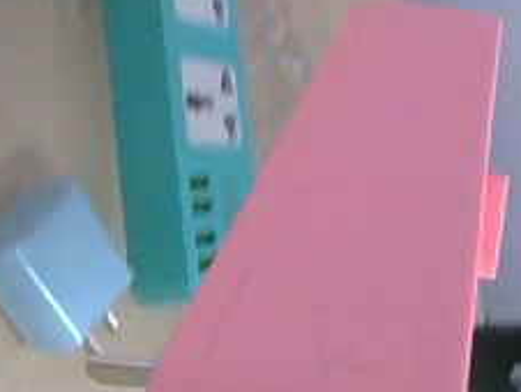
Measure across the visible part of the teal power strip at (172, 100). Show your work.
Real size ≈ 5.8 cm
Endpoints: (113, 106), (248, 93)
Size in pixels = √((248 − 113)² + (106 − 93)²) = 136 px
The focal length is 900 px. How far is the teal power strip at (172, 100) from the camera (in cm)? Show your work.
Distance from the camera = focal length × real size ÷ size in pixels = 900 × 5.8 ÷ 136 = 38.4 cm
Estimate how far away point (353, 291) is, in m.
0.095
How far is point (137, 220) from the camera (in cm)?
35.3
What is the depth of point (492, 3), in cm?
64.4
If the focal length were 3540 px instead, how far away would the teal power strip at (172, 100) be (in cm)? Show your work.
Distance from the camera = focal length × real size ÷ size in pixels = 3540 × 5.8 ÷ 136 = 151.0 cm
